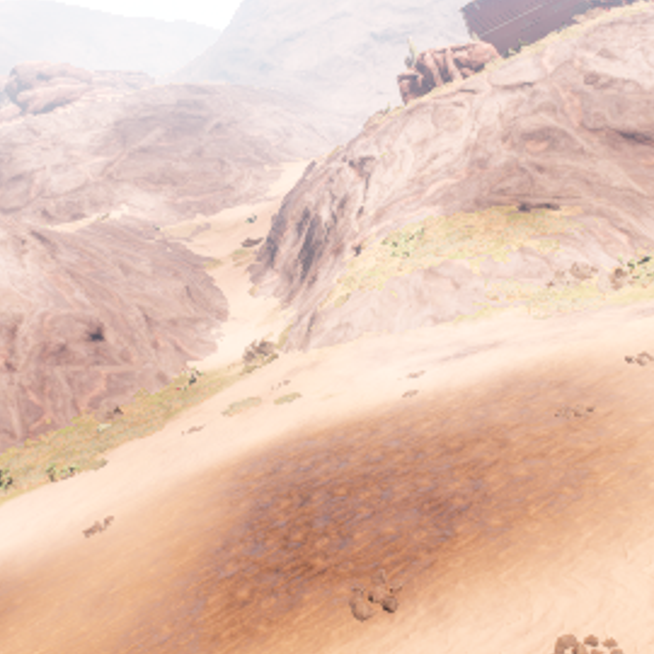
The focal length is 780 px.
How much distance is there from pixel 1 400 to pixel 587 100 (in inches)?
889

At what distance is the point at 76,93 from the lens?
64688mm

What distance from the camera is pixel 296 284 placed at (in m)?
32.6

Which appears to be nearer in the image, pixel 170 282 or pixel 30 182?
pixel 170 282

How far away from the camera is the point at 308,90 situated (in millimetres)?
76603

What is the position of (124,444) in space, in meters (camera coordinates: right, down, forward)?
(-5.36, 2.94, 20.68)

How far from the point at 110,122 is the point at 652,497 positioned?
59.2m

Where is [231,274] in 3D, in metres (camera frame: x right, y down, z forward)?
(-4.99, -2.88, 39.58)

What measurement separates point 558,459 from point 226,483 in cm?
614

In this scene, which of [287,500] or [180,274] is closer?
[287,500]

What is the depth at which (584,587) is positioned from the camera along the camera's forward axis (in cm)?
783

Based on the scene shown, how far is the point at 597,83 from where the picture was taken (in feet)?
92.6

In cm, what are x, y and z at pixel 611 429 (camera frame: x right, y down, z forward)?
(392, 132, 1147)

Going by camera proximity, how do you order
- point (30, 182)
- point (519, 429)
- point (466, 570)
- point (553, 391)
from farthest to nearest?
1. point (30, 182)
2. point (553, 391)
3. point (519, 429)
4. point (466, 570)

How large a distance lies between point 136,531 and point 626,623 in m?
8.59

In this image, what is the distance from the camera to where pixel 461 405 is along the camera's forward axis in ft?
48.5

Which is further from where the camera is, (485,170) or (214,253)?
(214,253)

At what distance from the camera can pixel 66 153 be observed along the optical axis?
193 ft

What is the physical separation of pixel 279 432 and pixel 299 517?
5174mm

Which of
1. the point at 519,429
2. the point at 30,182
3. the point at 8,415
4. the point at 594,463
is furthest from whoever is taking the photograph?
the point at 30,182

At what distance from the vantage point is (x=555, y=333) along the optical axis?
18.0 meters

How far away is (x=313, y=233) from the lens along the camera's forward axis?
110ft

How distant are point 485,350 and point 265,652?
11.3 m
